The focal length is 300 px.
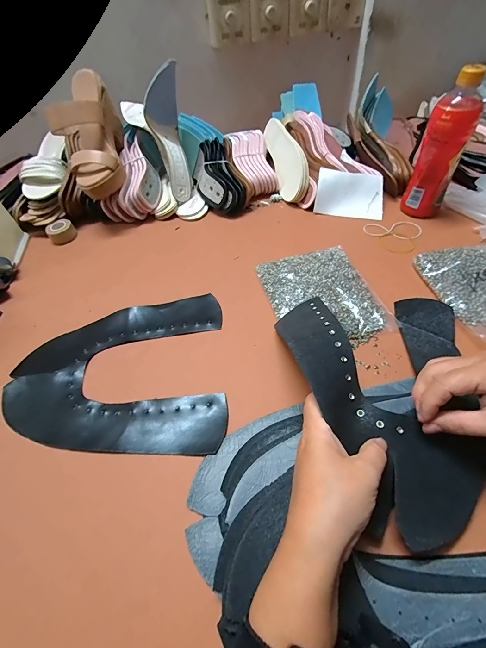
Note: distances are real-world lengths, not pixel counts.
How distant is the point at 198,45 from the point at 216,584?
0.941 meters

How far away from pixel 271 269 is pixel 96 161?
1.180 ft

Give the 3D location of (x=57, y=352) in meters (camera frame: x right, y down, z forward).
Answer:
(-0.257, 0.040, 0.421)

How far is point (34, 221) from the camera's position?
23.13 inches

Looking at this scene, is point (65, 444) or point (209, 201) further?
point (209, 201)

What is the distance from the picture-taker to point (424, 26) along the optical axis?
0.662 metres

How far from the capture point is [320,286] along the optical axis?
1.438 ft

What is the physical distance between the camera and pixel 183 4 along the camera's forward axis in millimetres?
625

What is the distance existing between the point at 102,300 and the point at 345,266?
38.9cm

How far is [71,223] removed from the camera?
60.8 cm

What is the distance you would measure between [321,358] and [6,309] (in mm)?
504

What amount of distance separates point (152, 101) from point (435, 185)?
0.528 metres

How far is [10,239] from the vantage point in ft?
1.851

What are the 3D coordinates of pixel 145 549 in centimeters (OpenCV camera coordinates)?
(-18.2, 41.9, 56.5)

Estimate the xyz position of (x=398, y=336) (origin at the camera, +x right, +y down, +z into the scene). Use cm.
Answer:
(20.0, 1.6, 39.3)

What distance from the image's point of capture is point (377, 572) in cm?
23.7

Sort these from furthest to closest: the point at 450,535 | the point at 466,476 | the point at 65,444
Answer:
the point at 65,444 → the point at 466,476 → the point at 450,535

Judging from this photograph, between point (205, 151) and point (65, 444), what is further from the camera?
point (205, 151)

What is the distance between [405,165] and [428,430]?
0.516 metres

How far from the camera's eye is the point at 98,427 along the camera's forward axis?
1.121 feet

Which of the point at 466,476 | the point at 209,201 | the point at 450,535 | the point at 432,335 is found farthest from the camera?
the point at 209,201

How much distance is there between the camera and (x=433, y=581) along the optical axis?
0.769 ft
